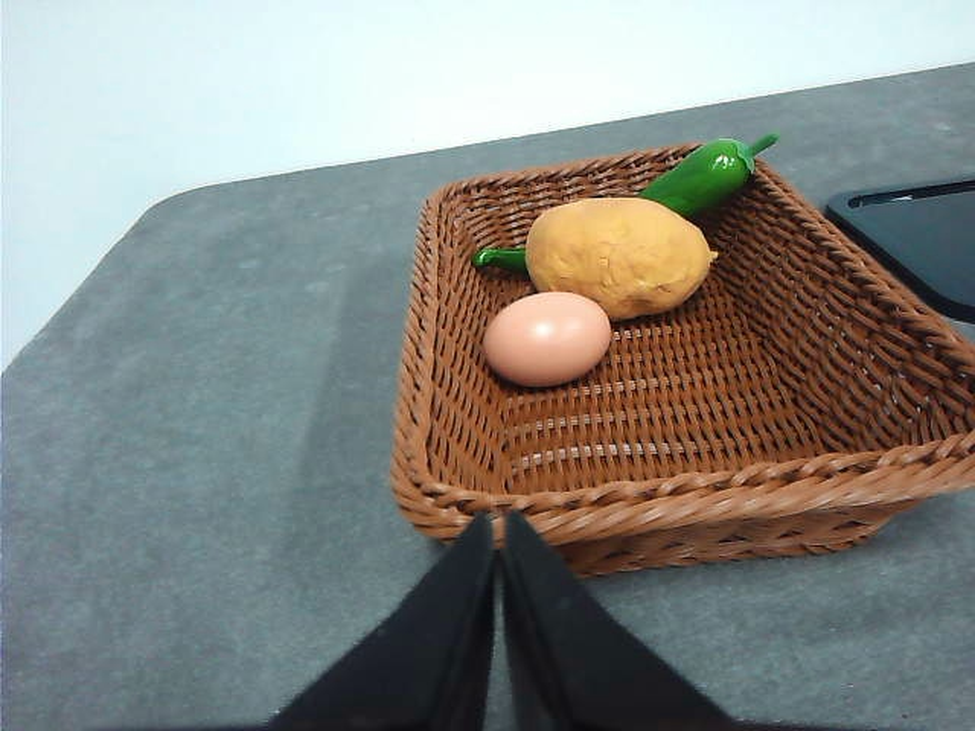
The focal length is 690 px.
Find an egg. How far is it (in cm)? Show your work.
Position in the image: (547, 337)
Opposite edges: (483, 339), (608, 339)
Size in pixels = 608 - 483 = 125 px
Physical size ≈ 5.8 cm
Depth = focal length × physical size / size in pixels = 690 × 5.8 / 125 = 32.0 cm
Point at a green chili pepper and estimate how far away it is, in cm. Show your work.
Position in the image: (701, 174)
Opposite edges: (696, 148), (730, 195)
Size in pixels = √((730 - 696)² + (195 - 148)²) = 58 px
Physical size ≈ 3.3 cm
Depth = focal length × physical size / size in pixels = 690 × 3.3 / 58 = 39.3 cm
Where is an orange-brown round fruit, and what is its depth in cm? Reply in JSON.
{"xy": [617, 256], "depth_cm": 33.3}
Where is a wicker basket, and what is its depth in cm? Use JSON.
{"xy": [899, 389], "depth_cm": 24.9}
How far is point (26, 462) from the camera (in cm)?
35.5
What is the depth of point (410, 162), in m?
0.689
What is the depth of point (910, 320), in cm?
25.1
